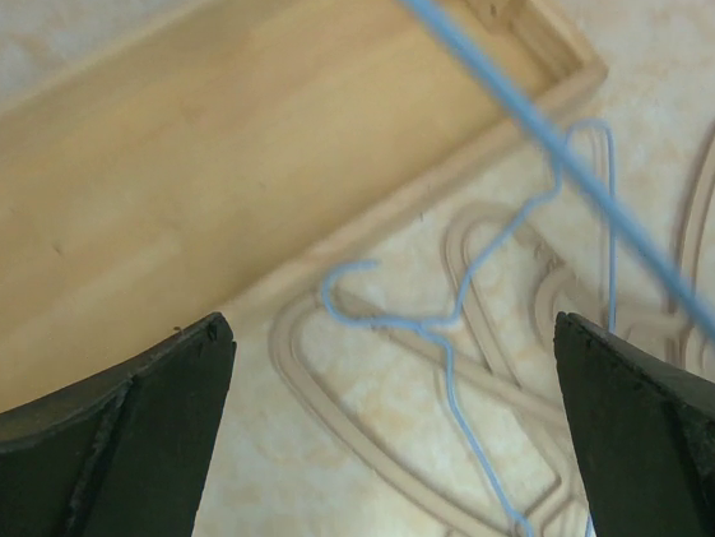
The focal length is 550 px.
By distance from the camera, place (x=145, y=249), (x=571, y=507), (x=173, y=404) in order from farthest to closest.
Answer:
(x=145, y=249), (x=571, y=507), (x=173, y=404)

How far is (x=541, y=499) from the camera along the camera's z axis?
40.6cm

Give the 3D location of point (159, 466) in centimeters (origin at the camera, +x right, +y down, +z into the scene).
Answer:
(-3.7, 3.7, 10.6)

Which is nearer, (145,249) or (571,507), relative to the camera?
(571,507)

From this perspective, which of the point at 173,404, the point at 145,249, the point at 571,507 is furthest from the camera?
the point at 145,249

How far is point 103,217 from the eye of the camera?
1.462ft

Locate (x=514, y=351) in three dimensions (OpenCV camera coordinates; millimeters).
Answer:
(123, 65, 427)

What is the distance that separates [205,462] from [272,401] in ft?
0.978

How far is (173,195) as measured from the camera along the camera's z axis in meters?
0.449

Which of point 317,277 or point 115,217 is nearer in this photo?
point 317,277

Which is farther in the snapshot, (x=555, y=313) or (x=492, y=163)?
(x=492, y=163)

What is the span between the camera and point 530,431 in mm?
413

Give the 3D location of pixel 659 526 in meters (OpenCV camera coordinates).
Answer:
(0.050, 0.043, 0.088)

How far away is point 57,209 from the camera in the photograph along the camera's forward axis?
447 millimetres

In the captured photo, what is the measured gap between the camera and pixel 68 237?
0.442 m

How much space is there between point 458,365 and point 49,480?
14.64 inches

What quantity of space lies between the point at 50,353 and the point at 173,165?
6.71 inches

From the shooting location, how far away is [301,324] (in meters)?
0.433

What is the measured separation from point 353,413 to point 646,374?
341 millimetres

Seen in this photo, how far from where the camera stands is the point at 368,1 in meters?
0.484

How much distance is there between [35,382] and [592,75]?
483mm

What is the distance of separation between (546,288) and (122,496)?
390 mm

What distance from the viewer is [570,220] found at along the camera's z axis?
448 millimetres
